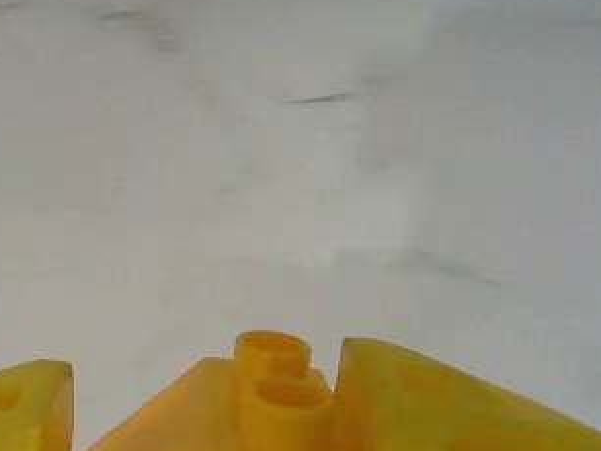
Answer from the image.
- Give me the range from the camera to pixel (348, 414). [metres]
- 0.080 m
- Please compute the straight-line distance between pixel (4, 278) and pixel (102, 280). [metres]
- 0.020 m
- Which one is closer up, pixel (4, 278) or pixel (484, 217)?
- Pixel (4, 278)
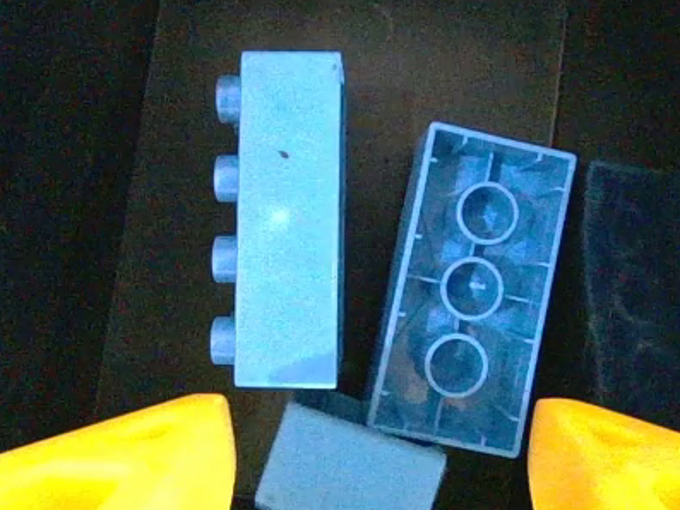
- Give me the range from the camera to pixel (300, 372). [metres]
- 0.125 m
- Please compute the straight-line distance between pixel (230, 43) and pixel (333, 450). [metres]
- 0.095 m
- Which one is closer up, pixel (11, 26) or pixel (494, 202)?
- Pixel (11, 26)
